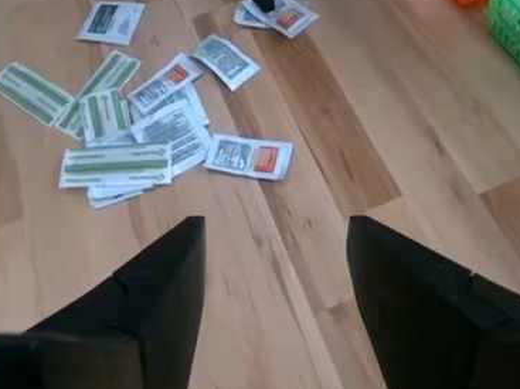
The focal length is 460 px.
**If a finger tracing straight across the picture must touch the white packet at column 254, row 159 before the green strip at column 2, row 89, does it start from the right or left?
A: left
B: right**
B: right

**After rotating the image 360 degrees, does the white packet at column 254, row 159 appear to the left of the green strip?
A: yes
B: no**
B: no

**If objects were handed over in order from the top of the image to the bottom, which of the green strip or the white packet at column 254, row 159 would be handed over last?
A: the white packet
B: the green strip**
A: the white packet

